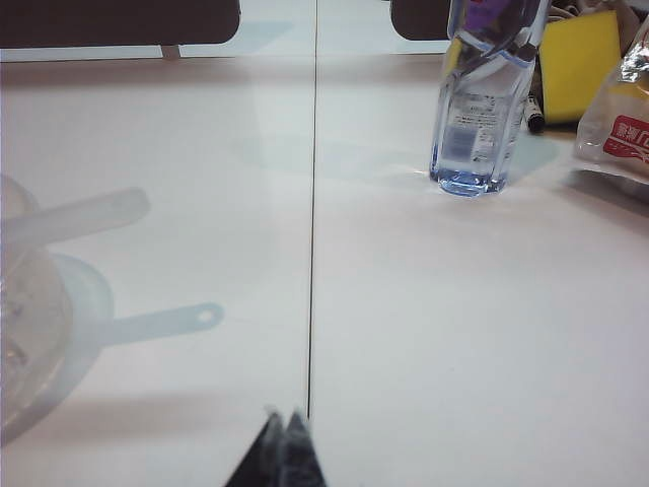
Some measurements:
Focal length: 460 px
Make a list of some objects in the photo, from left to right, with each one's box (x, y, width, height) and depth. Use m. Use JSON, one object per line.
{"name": "clear plastic bottle", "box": [430, 0, 120, 196], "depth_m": 0.308}
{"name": "black marker", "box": [523, 93, 23, 41], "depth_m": 0.453}
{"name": "yellow sponge", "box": [539, 10, 81, 114], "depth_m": 0.444}
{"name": "plastic snack bag", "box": [574, 17, 75, 182], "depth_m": 0.346}

